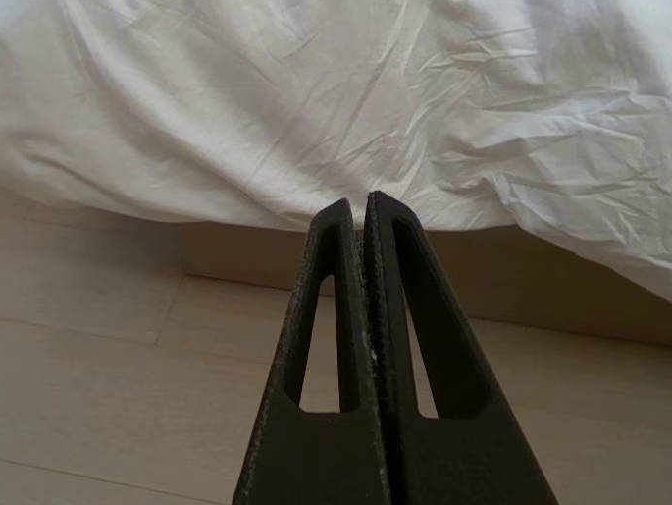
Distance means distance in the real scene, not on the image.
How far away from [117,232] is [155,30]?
562 mm

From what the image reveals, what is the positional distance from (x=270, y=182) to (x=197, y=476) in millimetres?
394

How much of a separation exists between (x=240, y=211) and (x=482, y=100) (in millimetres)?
248

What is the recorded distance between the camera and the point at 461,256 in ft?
2.803

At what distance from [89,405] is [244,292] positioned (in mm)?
271

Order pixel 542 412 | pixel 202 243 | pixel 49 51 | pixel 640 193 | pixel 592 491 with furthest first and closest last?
pixel 202 243 → pixel 542 412 → pixel 592 491 → pixel 49 51 → pixel 640 193

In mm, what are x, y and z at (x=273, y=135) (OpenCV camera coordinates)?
(-57, -106, 584)

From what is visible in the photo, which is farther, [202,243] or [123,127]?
[202,243]

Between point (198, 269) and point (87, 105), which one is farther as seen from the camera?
point (198, 269)

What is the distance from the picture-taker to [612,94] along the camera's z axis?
496 millimetres

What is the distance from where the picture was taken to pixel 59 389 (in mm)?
850

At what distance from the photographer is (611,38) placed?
479mm

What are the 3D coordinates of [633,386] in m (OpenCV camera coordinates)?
(0.399, 0.180, 0.884)

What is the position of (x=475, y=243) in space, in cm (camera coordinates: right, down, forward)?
(17.6, -1.2, 82.8)

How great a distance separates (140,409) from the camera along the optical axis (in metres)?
0.834

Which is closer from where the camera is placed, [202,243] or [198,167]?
[198,167]

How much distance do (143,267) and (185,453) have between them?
0.326 meters

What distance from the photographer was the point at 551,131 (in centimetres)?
53.1

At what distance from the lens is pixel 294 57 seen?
544mm

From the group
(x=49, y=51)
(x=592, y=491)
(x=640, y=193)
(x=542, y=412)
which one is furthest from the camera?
(x=542, y=412)

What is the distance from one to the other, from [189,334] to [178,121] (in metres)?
0.416

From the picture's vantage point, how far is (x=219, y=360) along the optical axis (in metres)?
0.891

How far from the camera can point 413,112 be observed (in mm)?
585
